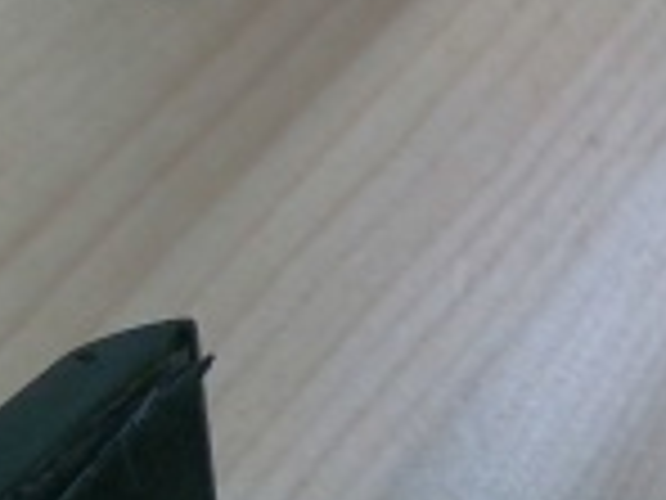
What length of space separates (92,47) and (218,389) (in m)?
0.072

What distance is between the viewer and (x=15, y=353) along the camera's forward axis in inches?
6.32

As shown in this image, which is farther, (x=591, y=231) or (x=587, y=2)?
(x=587, y=2)

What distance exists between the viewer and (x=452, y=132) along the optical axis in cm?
16.5

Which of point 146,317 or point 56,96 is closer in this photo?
point 146,317

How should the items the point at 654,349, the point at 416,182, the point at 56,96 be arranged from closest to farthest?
the point at 654,349, the point at 416,182, the point at 56,96

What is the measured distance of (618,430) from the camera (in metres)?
0.136

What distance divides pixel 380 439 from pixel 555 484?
26 mm

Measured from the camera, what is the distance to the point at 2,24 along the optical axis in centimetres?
19.3

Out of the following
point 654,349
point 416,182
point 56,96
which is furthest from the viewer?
point 56,96

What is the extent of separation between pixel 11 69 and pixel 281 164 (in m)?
0.054

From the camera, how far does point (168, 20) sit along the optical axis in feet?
0.613

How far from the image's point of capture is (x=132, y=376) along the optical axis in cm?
8.6

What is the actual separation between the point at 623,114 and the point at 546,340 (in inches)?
1.70

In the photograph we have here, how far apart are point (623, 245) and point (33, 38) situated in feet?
0.369

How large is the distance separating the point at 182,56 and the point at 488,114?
0.184 feet

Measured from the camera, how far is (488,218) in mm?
156

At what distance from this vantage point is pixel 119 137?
0.176 metres

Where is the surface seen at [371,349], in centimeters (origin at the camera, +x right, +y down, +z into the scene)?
(0.6, 1.5, 14.9)

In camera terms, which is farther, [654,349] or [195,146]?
[195,146]

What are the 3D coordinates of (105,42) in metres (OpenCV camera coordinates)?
(-0.039, -0.037, 0.187)

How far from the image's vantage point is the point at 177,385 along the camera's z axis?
0.090 meters

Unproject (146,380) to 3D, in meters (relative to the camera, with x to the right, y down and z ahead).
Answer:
(-0.015, 0.011, 0.087)
